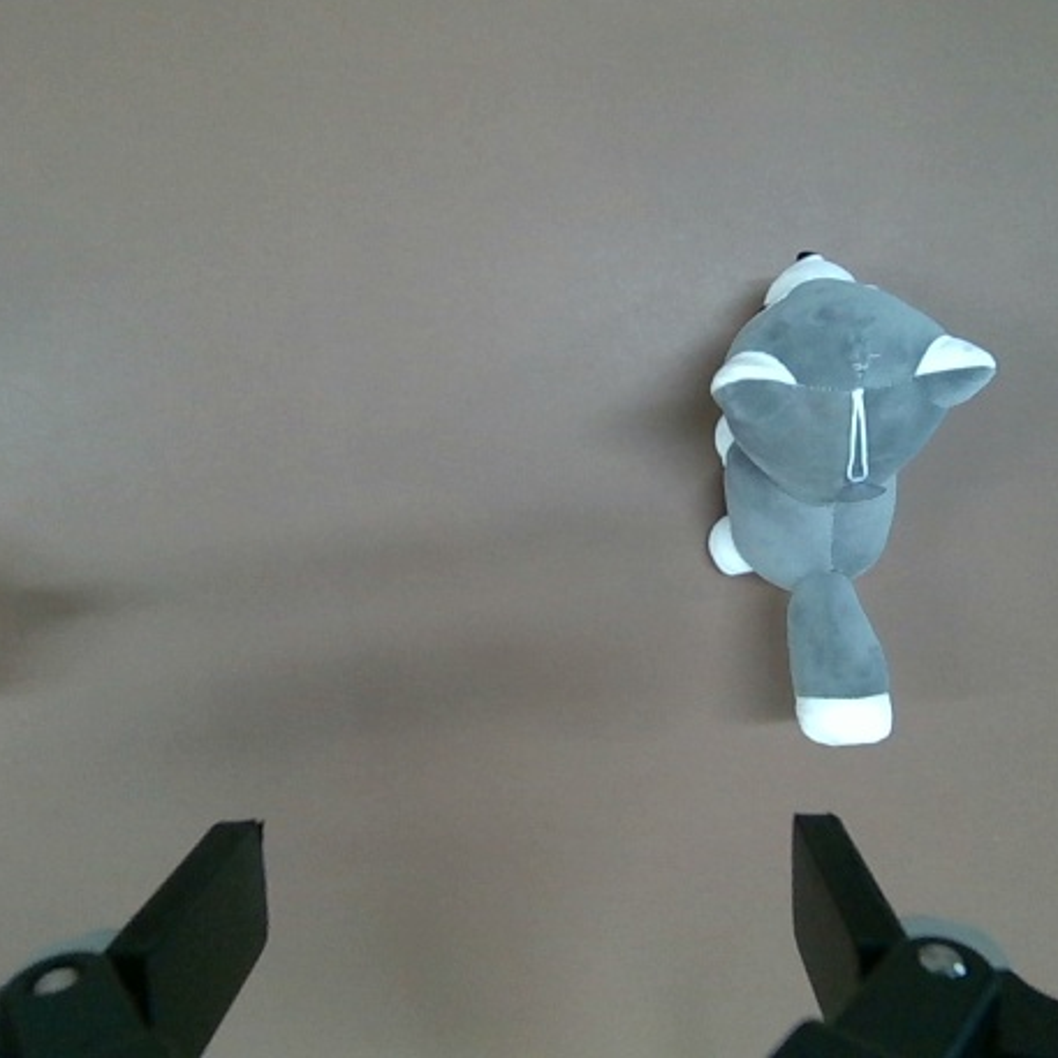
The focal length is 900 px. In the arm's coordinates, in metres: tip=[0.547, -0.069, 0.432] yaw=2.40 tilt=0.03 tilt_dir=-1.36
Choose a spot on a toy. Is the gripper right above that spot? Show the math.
Toy: pixel (839, 380)
Where the gripper would land: (581, 529)
Offset right in the picture ≈ 0.130 m
Offset up in the picture ≈ 0.091 m
Picture right, in the arm's axes = (cos(yaw), sin(yaw)) = (cos(2.40), sin(2.40)) = (-0.737, 0.675)
Picture up, in the arm's axes = (-sin(yaw), cos(yaw)) = (-0.675, -0.737)
Move = offset right × picture right + offset up × picture up = 0.130 × (-0.737, 0.675) + 0.091 × (-0.675, -0.737) = (-0.157, 0.021) m
New position = tip + move = (0.547, -0.069) + (-0.157, 0.021) = (0.390, -0.048) m
Distance to move = √((-0.157)² + 0.021²) = 0.158 m
Lined up (within 0.02 m)? 0.158 ≥ 0.02, so no
